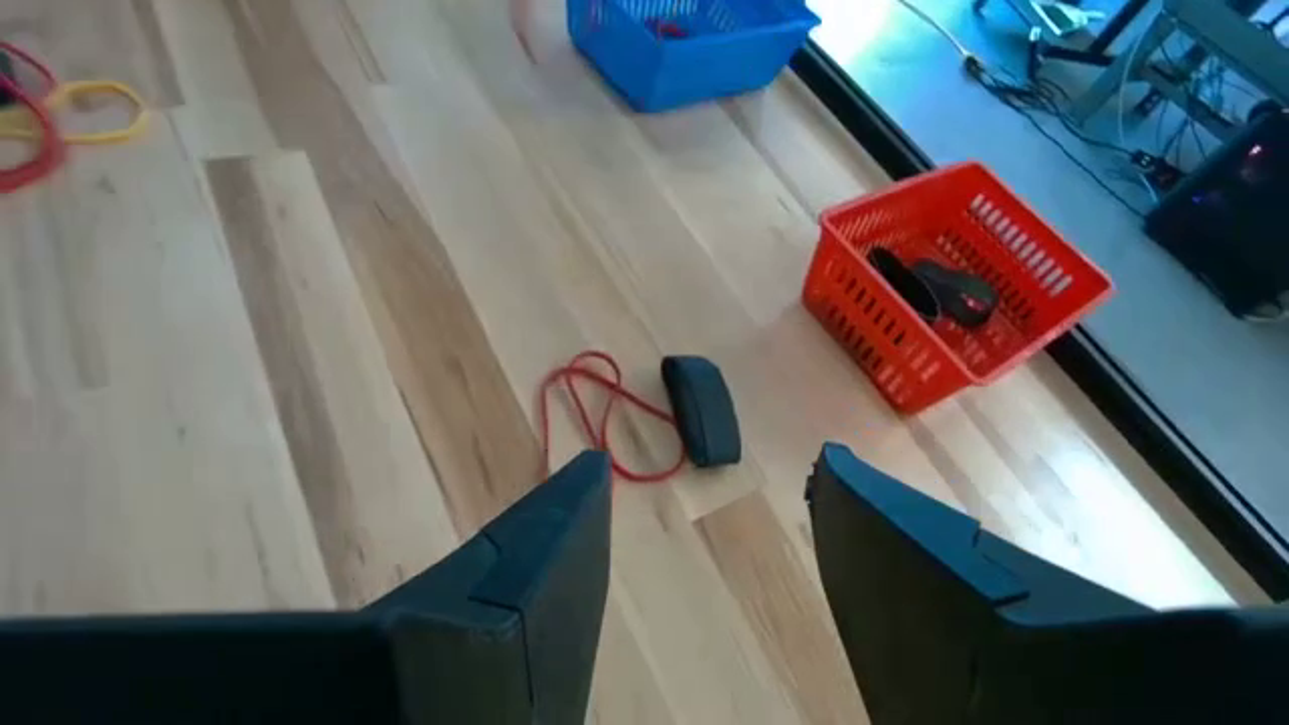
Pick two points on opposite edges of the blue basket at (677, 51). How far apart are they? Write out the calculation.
True size ≈ 14.2 cm
Edges: (585, 55), (790, 55)
Size in the image = 790 - 585 = 205 px
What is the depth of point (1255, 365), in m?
2.064
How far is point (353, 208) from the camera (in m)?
0.314
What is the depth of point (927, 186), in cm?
37.4
